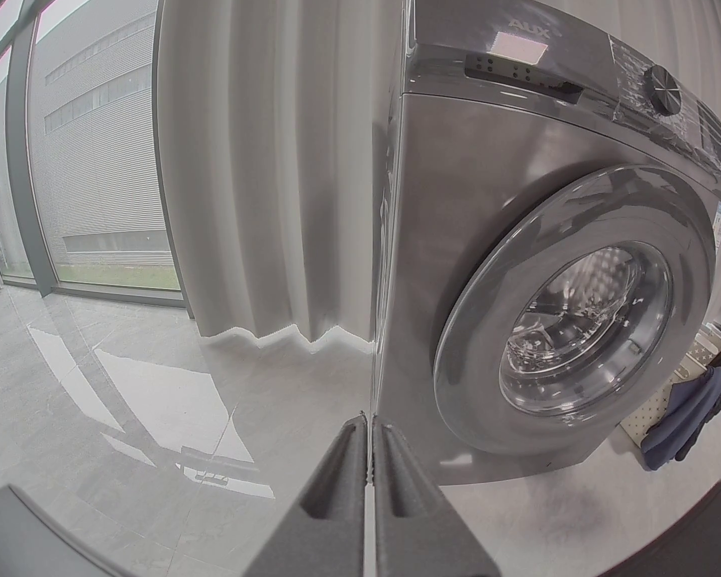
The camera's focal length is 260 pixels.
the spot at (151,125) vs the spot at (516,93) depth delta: 52.3cm
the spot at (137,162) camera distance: 81.4cm
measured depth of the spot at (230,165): 67.4cm
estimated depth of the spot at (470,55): 15.8cm
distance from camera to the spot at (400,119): 20.5cm
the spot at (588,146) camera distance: 18.4cm
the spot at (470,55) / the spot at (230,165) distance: 71.8cm
